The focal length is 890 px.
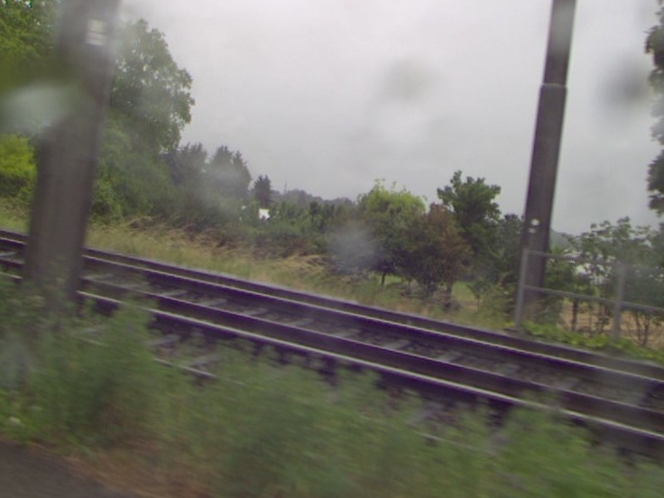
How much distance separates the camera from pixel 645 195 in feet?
44.4

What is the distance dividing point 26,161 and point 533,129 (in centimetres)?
2288

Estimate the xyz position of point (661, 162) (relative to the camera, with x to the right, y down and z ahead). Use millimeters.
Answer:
(4865, -1236, 13240)

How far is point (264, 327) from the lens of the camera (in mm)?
9957

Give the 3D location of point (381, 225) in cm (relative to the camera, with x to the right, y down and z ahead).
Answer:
(179, -86, 3265)

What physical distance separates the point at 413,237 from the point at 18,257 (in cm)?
2151

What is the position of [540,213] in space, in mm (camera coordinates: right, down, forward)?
(3000, -503, 12907)

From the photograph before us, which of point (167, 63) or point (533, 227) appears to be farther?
point (167, 63)

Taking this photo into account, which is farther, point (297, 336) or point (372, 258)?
point (372, 258)

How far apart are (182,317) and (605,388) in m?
4.50

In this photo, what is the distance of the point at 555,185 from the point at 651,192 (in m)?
1.66

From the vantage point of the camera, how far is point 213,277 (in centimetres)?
1325

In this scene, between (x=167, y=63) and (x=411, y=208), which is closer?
(x=411, y=208)

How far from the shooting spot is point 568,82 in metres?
13.0

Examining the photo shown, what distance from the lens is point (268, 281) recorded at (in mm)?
13906

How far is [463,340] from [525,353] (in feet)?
2.42

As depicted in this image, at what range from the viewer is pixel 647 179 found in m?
13.4

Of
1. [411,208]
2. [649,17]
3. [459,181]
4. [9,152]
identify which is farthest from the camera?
[459,181]

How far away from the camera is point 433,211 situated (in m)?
33.6

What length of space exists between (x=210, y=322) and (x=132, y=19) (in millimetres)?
59425

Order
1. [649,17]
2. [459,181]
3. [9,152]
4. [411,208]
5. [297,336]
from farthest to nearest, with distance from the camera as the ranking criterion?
[459,181], [411,208], [9,152], [649,17], [297,336]

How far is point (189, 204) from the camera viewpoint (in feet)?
144

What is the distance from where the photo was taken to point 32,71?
116 ft
